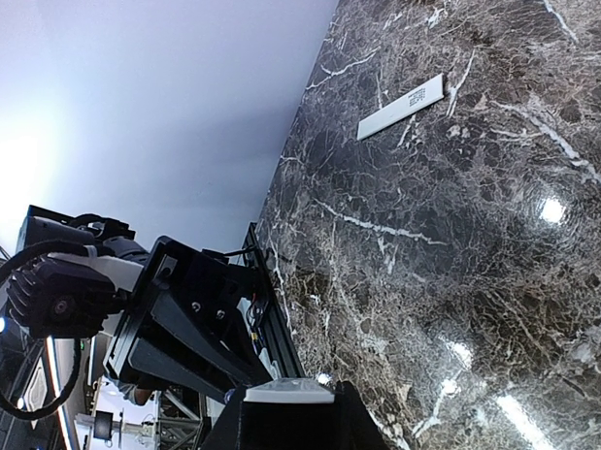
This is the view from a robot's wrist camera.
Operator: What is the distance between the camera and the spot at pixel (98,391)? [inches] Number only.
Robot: 122.6
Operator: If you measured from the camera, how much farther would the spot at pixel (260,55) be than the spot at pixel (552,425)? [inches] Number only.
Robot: 21.2
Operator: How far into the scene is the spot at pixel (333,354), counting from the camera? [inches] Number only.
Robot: 14.0
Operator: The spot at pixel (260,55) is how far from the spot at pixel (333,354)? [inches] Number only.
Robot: 24.3
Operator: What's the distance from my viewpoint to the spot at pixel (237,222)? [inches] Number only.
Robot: 31.7
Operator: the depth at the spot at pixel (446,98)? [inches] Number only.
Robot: 10.8
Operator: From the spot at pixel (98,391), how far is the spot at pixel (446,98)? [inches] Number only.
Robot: 171.2
